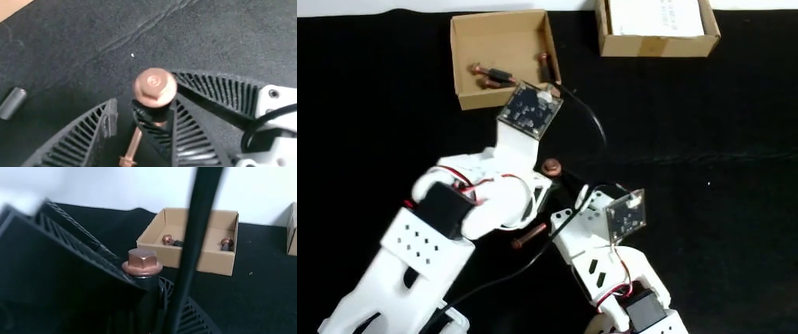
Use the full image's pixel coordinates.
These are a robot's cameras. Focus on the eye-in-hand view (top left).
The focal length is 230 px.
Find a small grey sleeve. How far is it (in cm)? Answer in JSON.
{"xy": [11, 103], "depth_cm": 25.3}
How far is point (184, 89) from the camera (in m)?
0.143
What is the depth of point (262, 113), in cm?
12.0
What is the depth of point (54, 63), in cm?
27.6
